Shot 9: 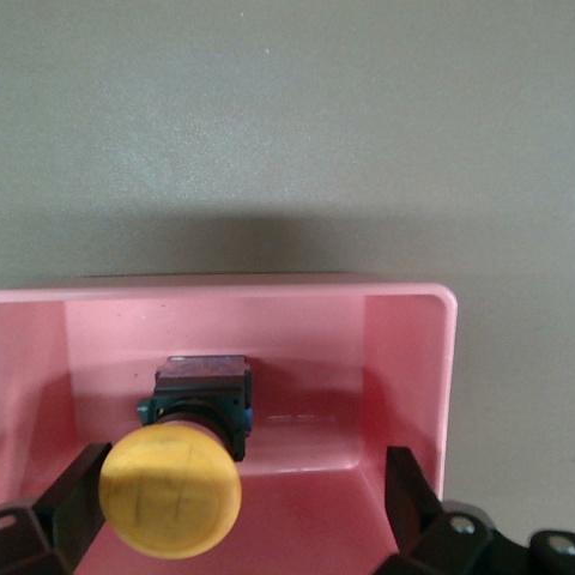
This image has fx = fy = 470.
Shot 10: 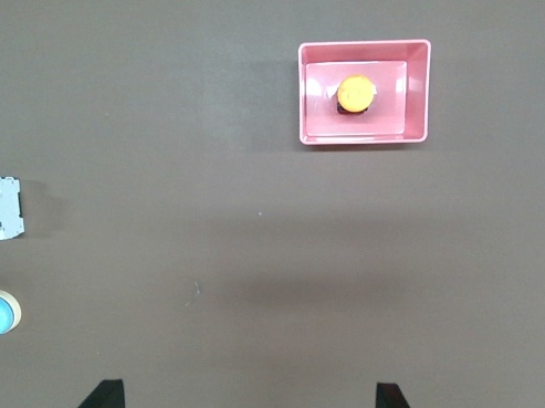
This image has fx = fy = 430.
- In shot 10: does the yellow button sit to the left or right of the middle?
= right
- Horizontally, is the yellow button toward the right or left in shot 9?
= left
